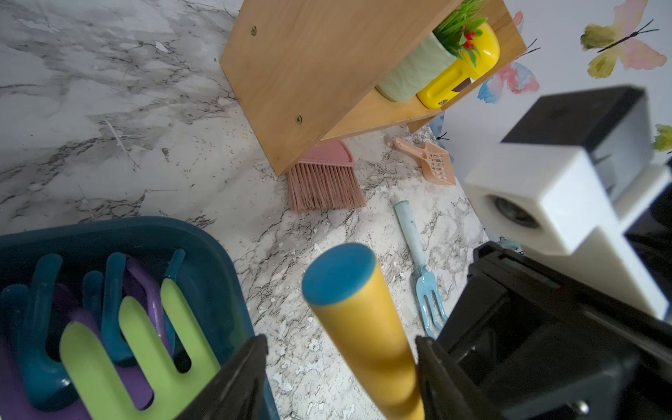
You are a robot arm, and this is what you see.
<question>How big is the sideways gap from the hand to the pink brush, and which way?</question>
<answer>left by 0.021 m</answer>
